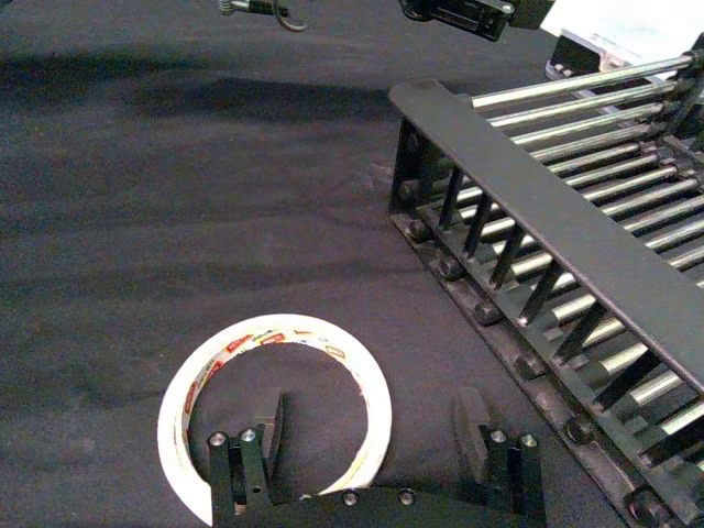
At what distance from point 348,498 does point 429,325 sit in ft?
0.370

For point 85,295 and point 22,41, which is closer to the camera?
point 85,295

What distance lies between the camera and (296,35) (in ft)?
1.597

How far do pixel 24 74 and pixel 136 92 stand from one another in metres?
0.117

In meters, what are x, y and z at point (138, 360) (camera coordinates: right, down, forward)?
(-0.099, 0.041, 0.197)

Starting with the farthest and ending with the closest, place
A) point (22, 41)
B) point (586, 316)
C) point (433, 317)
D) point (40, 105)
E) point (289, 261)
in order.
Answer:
point (22, 41), point (40, 105), point (289, 261), point (433, 317), point (586, 316)

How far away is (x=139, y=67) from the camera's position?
1.357 feet

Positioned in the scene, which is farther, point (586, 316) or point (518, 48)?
point (518, 48)

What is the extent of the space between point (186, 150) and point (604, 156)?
0.303 metres

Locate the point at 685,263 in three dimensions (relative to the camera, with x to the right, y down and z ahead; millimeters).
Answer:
(184, -4, 238)

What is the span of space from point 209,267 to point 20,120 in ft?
0.792

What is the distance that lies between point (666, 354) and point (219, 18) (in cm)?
57.7

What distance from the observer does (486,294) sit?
8.32 inches

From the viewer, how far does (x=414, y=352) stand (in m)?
0.207

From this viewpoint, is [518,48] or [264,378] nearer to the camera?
[264,378]

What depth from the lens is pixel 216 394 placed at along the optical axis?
18.8 centimetres

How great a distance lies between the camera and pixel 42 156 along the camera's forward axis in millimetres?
306

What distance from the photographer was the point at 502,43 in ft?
1.623

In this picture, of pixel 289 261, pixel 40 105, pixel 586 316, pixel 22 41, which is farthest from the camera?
pixel 22 41

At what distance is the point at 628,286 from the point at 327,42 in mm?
450

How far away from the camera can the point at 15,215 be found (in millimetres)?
262

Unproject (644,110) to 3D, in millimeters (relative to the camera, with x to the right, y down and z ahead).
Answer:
(200, -110, 296)

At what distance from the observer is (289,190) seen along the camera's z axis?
0.289 m
